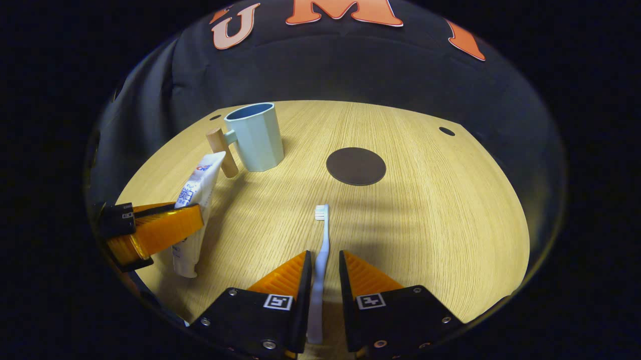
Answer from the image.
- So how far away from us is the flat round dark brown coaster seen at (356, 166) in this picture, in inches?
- It's roughly 8.7 in from the lens.
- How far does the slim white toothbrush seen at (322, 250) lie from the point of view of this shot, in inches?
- Its depth is about 5.3 in.
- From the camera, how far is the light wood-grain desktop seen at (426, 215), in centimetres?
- Depth: 15.7 cm.
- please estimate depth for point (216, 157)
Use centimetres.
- Maybe 14.7 cm.
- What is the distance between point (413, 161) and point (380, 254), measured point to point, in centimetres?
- Roughly 17.8 cm.
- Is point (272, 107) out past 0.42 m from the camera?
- No.
